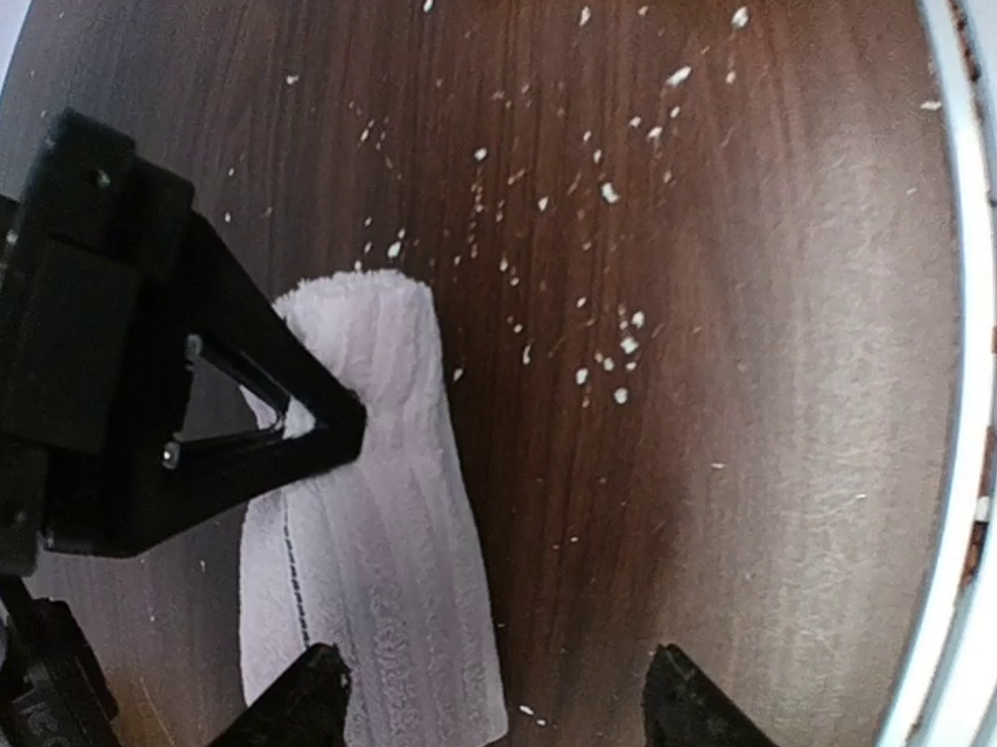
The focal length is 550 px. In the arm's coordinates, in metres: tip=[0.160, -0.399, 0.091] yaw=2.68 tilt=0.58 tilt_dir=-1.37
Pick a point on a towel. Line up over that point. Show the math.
Towel: pixel (361, 555)
Where the gripper would land: (585, 564)
Error right in the picture ~ -0.049 m
Error up in the picture ~ 0.010 m
Picture right, in the arm's axes = (cos(yaw), sin(yaw)) = (cos(2.68), sin(2.68)) = (-0.895, 0.445)
Picture up, in the arm's axes = (-sin(yaw), cos(yaw)) = (-0.445, -0.895)
Move = error right * picture right + error up * picture up = -0.049 * (-0.895, 0.445) + 0.010 * (-0.445, -0.895) = (0.039, -0.031) m
Goal = tip + move = (0.160, -0.399) + (0.039, -0.031) = (0.199, -0.430) m
Distance to move = sqrt(0.039**2 + (-0.031)**2) = 0.050 m
Lined up before the move (within 0.02 m)? 0.050 >= 0.02, so no
